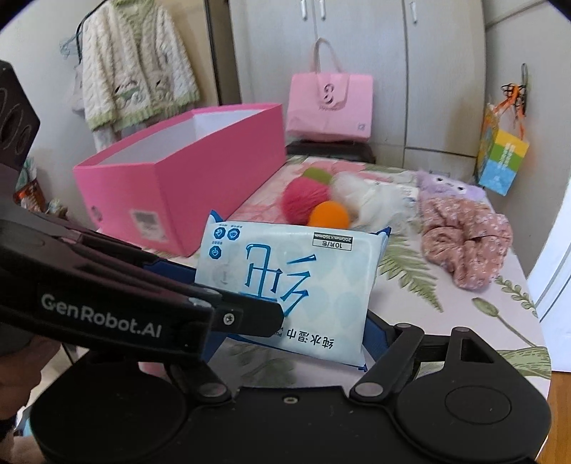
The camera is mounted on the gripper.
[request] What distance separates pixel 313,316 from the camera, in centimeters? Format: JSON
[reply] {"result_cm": 12.9}
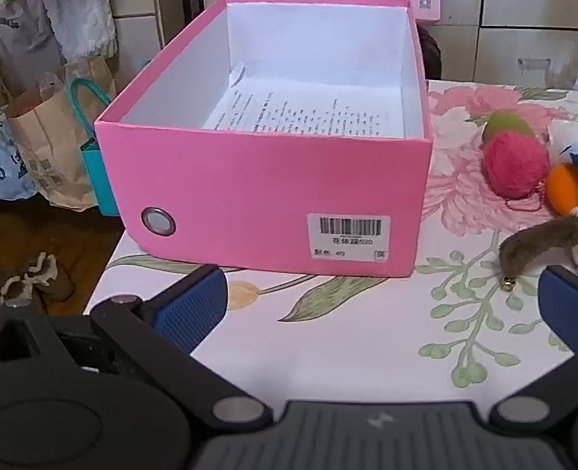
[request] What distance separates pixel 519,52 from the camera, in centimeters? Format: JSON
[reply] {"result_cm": 113.2}
